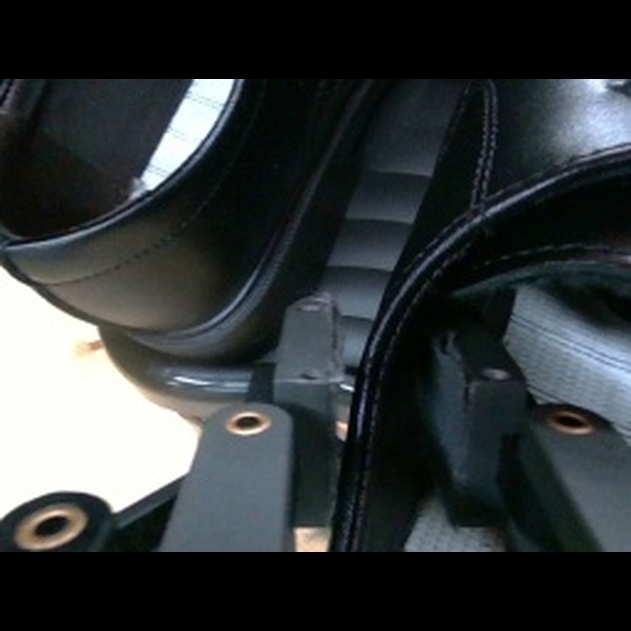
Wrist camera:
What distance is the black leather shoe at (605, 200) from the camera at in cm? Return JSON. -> {"estimate_cm": 8.0}
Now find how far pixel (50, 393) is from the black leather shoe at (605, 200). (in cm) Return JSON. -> {"estimate_cm": 32.6}
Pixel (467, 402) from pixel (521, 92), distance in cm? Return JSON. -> {"estimate_cm": 5.9}
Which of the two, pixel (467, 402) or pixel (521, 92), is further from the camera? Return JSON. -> {"estimate": "pixel (521, 92)"}
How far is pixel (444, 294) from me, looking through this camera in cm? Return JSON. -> {"estimate_cm": 9.3}
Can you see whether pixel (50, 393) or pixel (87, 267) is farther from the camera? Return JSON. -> {"estimate": "pixel (50, 393)"}
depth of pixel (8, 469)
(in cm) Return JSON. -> {"estimate_cm": 30.2}
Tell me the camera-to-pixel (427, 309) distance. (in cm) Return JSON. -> {"estimate_cm": 9.2}
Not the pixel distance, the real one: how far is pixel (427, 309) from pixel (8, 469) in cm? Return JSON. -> {"estimate_cm": 29.5}
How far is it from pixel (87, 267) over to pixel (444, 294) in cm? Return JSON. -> {"estimate_cm": 8.5}
